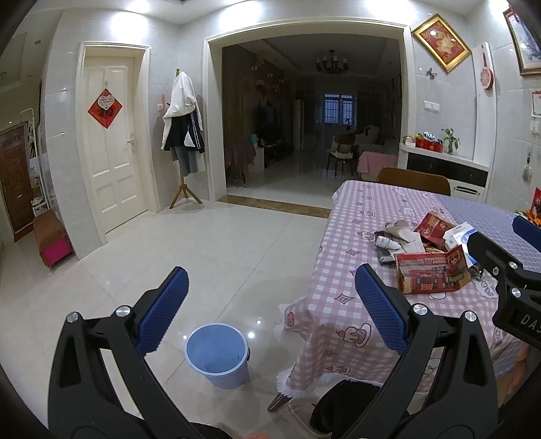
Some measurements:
The bucket @ (218,355) has a depth from the camera of 0.78 metres.
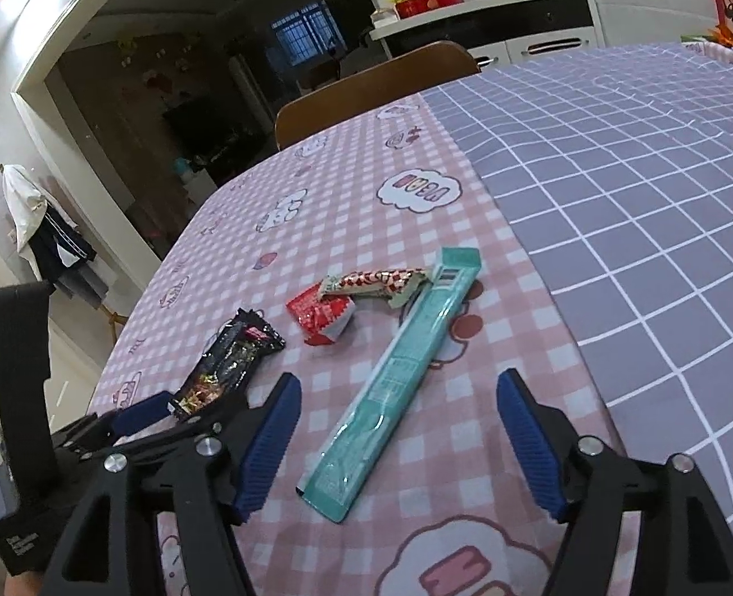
The spot at (540,83) has a depth from the camera of 0.38 metres.
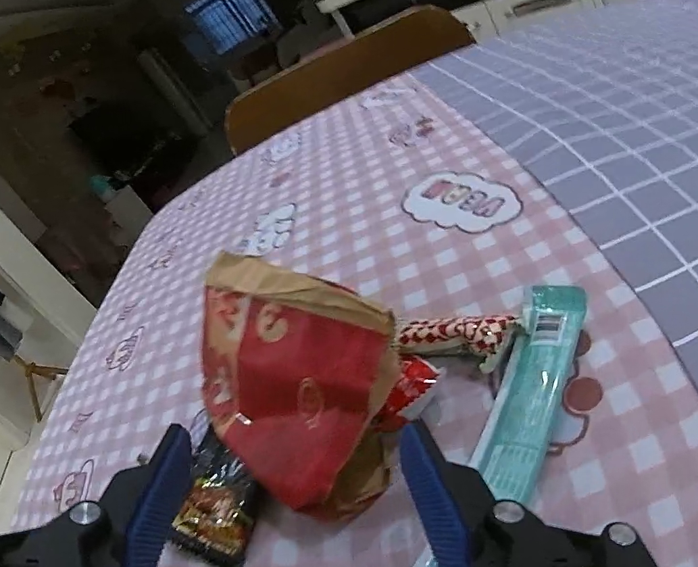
The red bag @ (297,401) has a depth from the camera of 0.15 metres.
